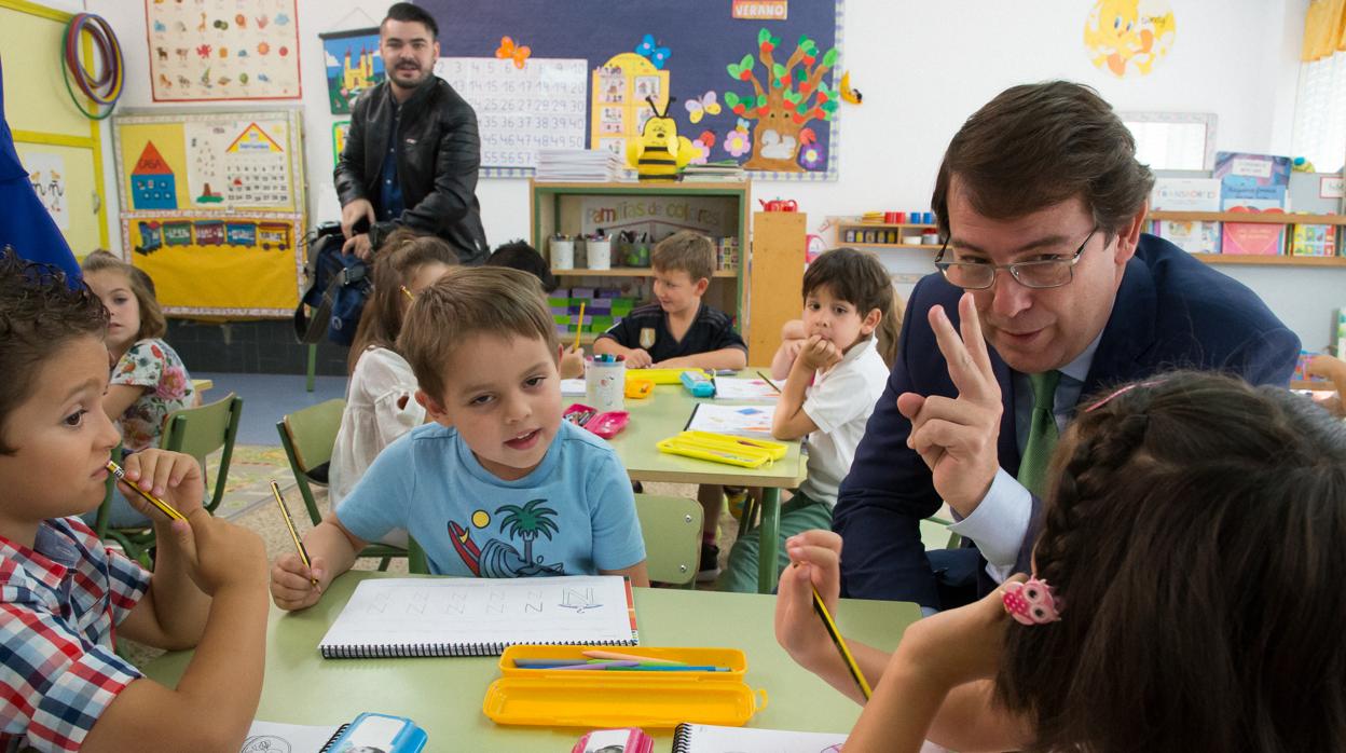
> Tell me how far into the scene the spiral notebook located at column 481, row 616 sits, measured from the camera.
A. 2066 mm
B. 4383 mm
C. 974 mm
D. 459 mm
C
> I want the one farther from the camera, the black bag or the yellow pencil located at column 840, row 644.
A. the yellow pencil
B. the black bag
B
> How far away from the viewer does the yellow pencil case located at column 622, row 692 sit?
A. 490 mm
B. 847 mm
B
